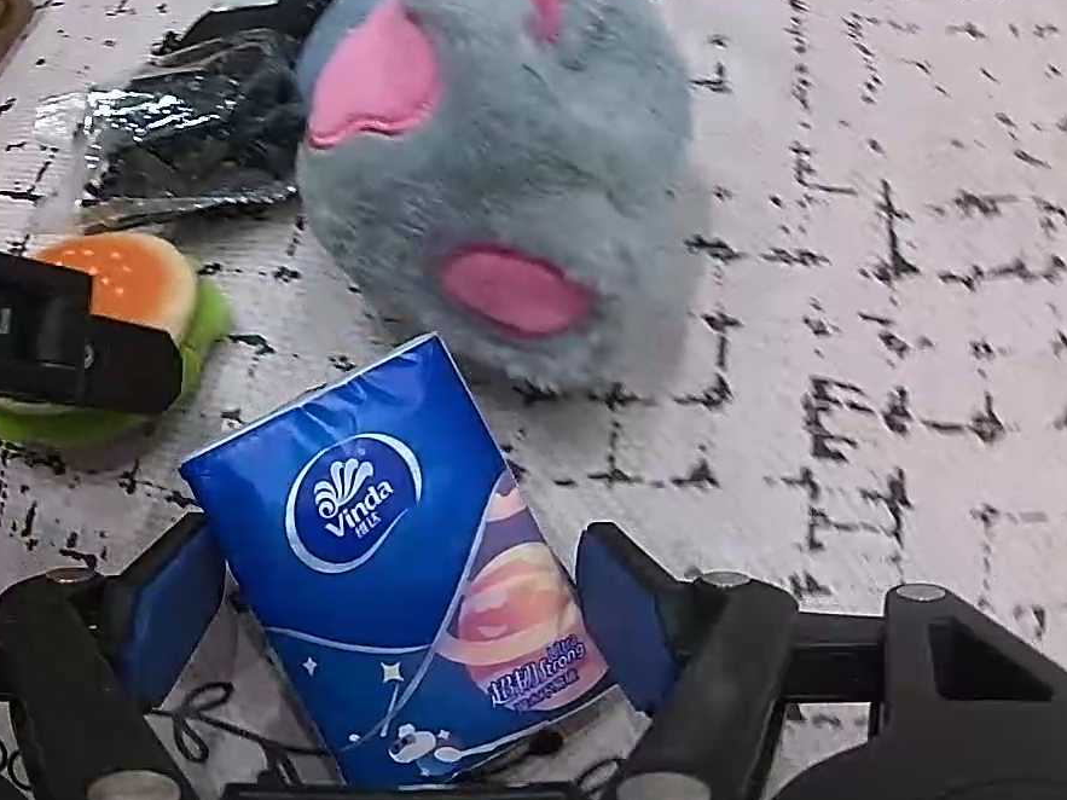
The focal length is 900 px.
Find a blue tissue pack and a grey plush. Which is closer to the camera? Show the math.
Blue tissue pack: pixel (406, 562), depth ≈ 13.2 cm
Grey plush: pixel (503, 163), depth ≈ 15.2 cm
Depths: 13.2 < 15.2
Answer: blue tissue pack
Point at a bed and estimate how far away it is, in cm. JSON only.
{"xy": [920, 30], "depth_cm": 22.9}
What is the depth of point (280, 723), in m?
0.167
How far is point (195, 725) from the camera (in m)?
0.167
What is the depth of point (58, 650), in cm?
7.7
